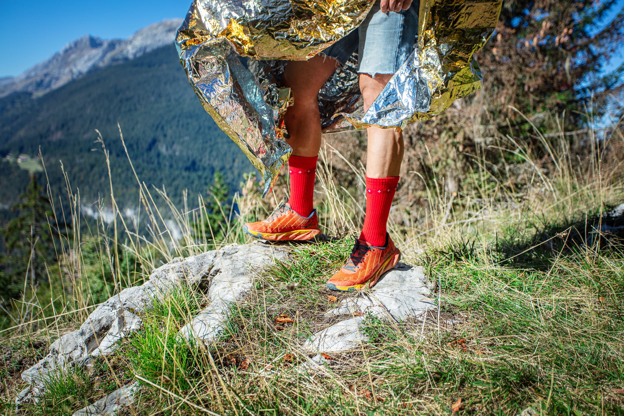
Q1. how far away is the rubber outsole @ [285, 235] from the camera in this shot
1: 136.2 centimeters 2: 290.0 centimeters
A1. 1

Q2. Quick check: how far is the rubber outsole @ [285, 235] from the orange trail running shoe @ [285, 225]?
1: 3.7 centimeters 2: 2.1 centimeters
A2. 1

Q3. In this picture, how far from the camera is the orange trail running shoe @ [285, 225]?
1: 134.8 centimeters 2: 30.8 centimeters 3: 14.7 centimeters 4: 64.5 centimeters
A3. 1

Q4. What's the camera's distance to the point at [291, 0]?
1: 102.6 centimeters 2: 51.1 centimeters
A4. 1

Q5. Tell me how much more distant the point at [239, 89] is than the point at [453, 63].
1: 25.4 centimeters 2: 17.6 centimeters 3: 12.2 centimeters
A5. 2

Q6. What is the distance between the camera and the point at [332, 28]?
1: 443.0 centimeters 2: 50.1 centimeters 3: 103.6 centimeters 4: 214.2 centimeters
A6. 3

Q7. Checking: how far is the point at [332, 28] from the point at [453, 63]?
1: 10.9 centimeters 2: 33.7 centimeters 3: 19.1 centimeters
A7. 2

